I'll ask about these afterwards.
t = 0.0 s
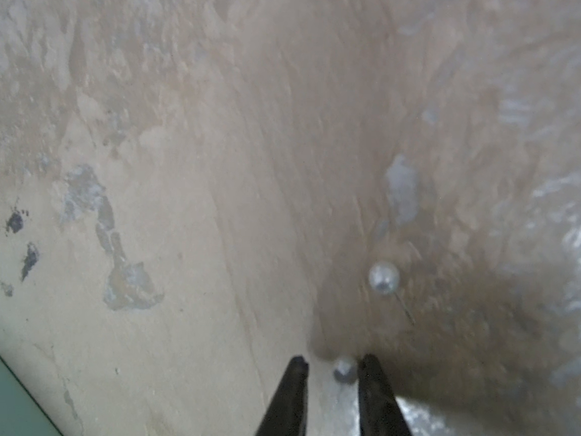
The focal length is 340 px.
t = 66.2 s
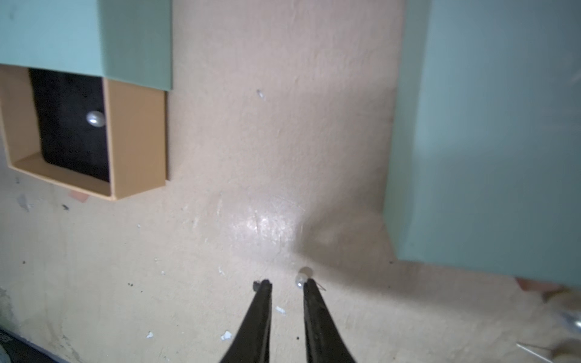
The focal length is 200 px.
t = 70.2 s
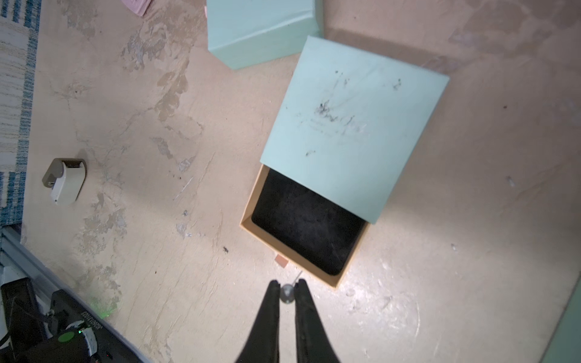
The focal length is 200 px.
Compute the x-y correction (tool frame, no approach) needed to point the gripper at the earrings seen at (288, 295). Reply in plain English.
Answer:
Correction is 0mm left and 6mm up.
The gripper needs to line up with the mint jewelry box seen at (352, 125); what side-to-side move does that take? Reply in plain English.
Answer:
For the mint jewelry box seen at (352, 125): 42mm right.
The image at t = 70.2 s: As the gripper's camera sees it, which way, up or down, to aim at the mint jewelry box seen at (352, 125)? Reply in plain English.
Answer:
The answer is up.
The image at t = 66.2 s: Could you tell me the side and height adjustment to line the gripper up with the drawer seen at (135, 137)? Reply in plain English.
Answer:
Shift 80mm left and 59mm up.
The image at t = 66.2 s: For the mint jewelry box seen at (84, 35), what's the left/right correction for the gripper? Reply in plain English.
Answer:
That's 86mm left.
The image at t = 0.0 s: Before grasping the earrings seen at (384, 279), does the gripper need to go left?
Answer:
nope
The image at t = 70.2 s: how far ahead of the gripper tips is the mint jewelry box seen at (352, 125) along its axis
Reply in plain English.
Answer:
Estimated 74mm.
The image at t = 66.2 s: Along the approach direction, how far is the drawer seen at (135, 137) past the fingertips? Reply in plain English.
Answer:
That'd be 42mm.
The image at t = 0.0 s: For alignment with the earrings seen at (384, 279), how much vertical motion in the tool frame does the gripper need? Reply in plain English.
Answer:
Around 28mm up, I think.
